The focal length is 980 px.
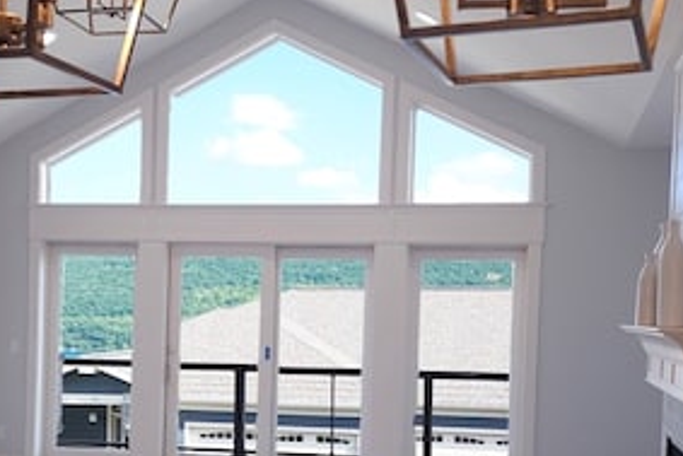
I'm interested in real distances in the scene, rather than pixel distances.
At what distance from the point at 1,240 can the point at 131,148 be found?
4.21 feet

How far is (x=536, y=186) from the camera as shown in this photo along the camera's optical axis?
6819 mm

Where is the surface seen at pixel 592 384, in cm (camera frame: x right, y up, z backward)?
(165, -105, -665)

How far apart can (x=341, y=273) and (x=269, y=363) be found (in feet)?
2.79

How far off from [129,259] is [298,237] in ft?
4.57

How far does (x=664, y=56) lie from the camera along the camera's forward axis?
4420 millimetres

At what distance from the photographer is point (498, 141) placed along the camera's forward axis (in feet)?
22.8

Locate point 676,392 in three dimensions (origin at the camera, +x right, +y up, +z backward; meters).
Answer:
(1.22, -0.61, -3.70)

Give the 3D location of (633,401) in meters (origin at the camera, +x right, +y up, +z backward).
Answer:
(1.90, -1.15, -6.60)

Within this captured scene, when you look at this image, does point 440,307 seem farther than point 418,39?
Yes

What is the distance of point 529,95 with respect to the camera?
6.63 m

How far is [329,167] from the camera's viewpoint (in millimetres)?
7205

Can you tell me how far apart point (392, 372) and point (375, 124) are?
1785 millimetres

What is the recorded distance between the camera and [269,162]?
728 centimetres

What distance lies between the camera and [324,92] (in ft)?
23.8

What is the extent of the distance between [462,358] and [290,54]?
2.56 m

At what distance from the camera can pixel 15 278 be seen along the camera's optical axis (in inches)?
295

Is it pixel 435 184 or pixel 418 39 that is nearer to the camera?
pixel 418 39

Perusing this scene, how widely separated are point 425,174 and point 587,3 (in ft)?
19.0

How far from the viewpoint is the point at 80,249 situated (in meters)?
7.54
